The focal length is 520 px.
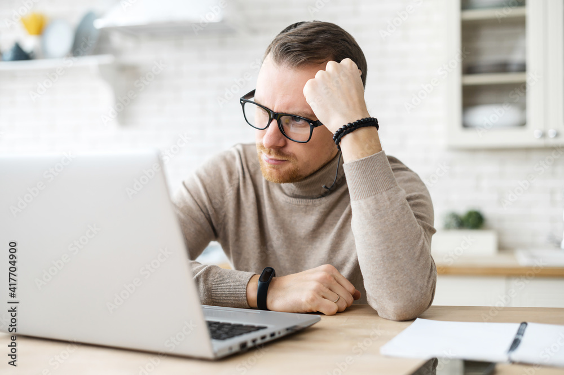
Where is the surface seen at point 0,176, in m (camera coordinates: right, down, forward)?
(-0.43, -0.02, 0.79)

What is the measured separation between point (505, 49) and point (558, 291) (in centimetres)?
130

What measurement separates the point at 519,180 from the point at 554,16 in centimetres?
89

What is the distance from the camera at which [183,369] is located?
0.70m

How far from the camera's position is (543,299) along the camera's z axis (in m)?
2.46

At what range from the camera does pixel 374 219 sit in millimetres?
1018

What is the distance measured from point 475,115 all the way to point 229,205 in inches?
70.2

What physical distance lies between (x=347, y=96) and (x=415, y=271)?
41cm

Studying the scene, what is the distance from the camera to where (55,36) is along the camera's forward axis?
3273 mm

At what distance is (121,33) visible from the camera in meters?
3.26

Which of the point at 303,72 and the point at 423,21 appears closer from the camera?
the point at 303,72

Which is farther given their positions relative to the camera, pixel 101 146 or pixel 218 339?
pixel 101 146

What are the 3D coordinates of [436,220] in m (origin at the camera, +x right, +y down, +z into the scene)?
(0.91, 0.19, 3.04)

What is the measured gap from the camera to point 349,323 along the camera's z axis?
0.96 m

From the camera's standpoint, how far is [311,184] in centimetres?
145

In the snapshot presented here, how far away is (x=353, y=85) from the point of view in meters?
1.17

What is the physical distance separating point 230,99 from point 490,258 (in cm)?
177

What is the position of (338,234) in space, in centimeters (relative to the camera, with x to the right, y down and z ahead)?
(16, 13, 143)

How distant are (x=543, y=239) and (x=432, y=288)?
2233 mm

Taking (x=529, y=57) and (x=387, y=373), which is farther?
(x=529, y=57)

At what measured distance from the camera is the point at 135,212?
69 centimetres

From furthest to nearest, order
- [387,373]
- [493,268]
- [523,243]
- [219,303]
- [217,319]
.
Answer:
[523,243], [493,268], [219,303], [217,319], [387,373]

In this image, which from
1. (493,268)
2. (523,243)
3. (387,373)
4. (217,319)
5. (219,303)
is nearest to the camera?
(387,373)
